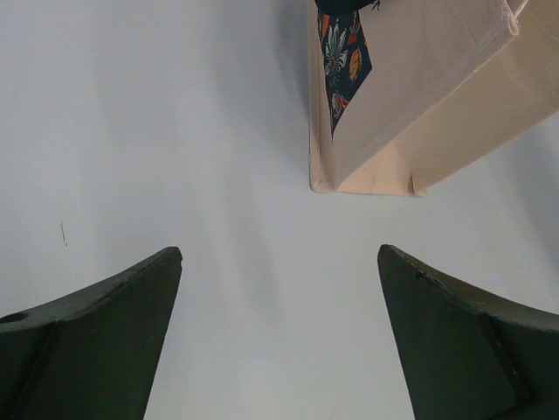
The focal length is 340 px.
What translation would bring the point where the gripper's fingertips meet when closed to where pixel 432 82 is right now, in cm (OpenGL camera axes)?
(9.8, 10.1, -6.8)

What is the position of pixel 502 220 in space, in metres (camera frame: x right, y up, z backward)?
(0.288, -0.011, -0.443)

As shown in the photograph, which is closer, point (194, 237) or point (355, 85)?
point (355, 85)

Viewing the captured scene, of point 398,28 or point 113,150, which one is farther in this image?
point 113,150

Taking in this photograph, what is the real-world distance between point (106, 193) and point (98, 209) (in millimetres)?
18

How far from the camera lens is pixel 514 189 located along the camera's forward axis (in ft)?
1.512

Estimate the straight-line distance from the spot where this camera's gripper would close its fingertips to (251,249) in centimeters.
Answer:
21.9

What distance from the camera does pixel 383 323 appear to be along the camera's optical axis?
37.4cm

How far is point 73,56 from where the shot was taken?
379mm

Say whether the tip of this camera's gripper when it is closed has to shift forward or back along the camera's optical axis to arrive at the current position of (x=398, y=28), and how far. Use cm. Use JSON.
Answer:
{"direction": "forward", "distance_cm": 8.6}

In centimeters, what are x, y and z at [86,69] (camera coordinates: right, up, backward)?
(-21.9, 16.0, -37.9)

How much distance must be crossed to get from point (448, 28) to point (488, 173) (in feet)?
1.057

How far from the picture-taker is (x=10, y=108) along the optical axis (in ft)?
1.148

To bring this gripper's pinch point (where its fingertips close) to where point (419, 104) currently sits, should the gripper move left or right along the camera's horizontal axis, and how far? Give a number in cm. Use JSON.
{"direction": "right", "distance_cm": 9.6}

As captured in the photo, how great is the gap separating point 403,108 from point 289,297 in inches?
8.49

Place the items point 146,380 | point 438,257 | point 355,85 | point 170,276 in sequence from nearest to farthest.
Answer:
point 146,380
point 170,276
point 355,85
point 438,257

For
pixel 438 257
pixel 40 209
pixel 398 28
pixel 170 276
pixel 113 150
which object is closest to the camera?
pixel 170 276

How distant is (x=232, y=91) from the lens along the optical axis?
41.0 cm

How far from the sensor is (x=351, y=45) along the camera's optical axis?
0.302m

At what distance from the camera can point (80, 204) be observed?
0.340 m

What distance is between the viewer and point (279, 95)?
1.385ft

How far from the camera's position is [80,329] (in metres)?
0.077

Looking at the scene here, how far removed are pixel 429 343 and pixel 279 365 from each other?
0.890 feet

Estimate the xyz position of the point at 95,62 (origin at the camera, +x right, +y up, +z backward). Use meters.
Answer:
(-0.212, 0.170, -0.383)

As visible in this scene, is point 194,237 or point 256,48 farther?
point 256,48

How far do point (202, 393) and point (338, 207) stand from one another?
23.9cm
